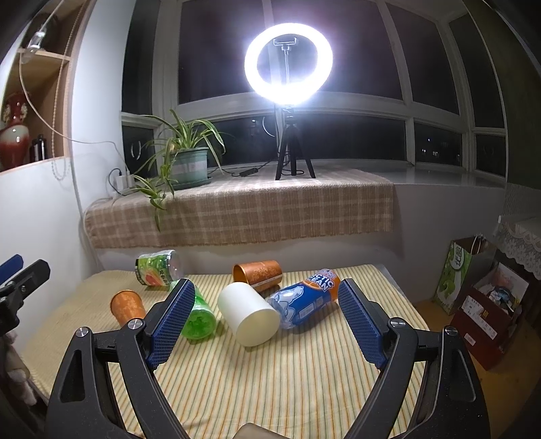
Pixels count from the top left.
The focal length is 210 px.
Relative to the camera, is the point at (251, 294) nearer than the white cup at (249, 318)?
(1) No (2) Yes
(1) No

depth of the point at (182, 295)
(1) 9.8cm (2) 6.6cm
(1) 9.8cm

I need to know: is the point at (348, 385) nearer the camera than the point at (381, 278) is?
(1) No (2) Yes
(2) Yes

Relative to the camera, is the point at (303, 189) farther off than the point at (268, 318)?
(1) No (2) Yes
(2) Yes

